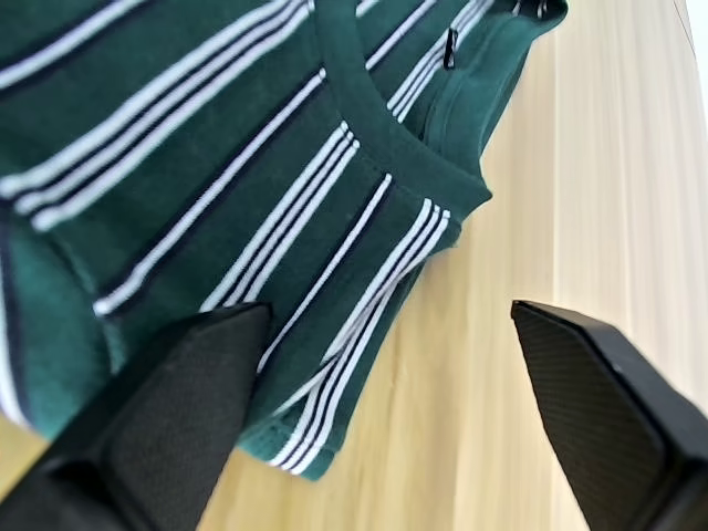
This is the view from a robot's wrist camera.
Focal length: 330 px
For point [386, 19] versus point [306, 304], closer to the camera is point [306, 304].
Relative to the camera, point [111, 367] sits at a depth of 3.2 inches.
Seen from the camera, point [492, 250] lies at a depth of 7.6 inches.
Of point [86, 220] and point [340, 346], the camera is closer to point [86, 220].
